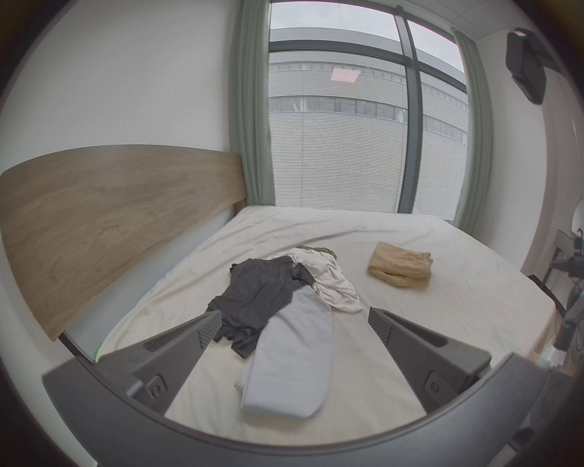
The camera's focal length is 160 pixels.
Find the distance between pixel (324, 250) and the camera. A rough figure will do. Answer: Roughly 25 inches.
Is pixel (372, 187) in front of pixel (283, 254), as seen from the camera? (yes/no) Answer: No.
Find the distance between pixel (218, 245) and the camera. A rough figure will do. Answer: Roughly 28 inches.
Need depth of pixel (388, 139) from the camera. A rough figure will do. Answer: Roughly 47 inches.
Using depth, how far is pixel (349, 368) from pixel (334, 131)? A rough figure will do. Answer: Roughly 61 inches.
